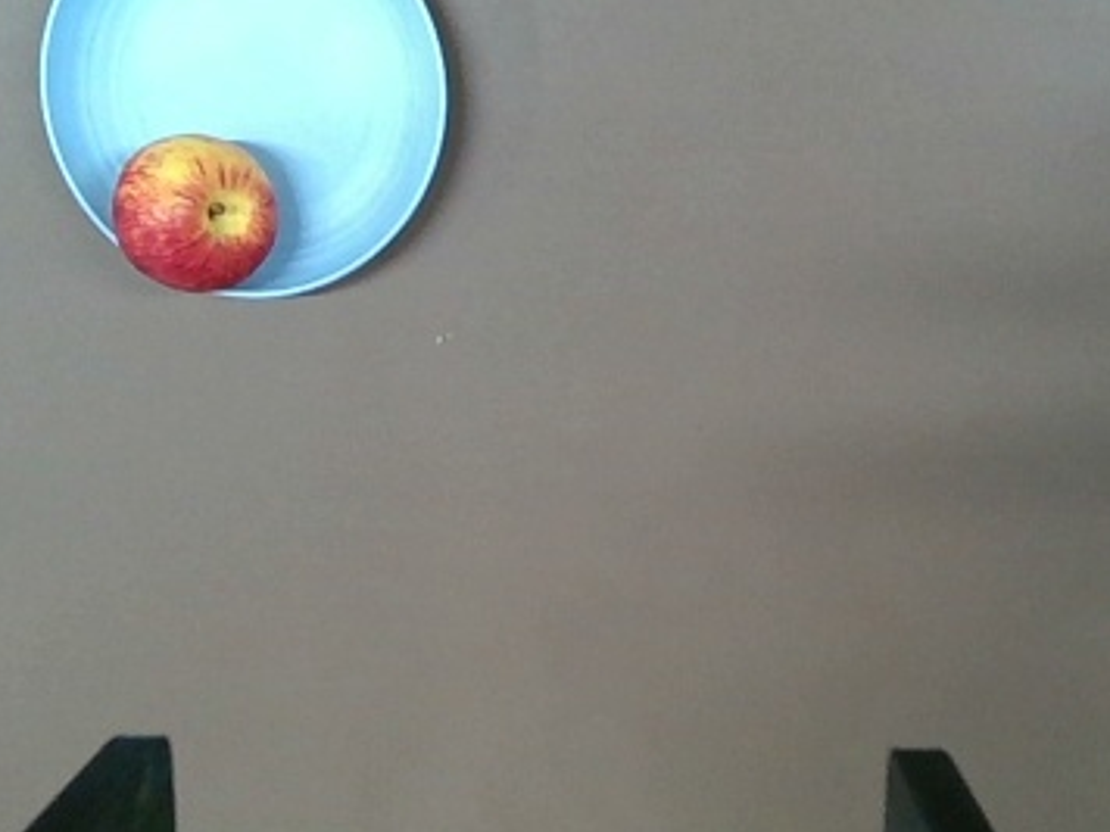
**Question:** Which way should the camera pan to push the apple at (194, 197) out of the frame as quickly as possible: right or left?
**Answer:** Right

**Question:** When adding a border on one side to centre the apple, which side is left without a border, left or right?
**Answer:** Right

**Question:** To centre the blue plate at (235, 10) in a zoomed-in view, which direction should the view window pan, left or right?
**Answer:** Left

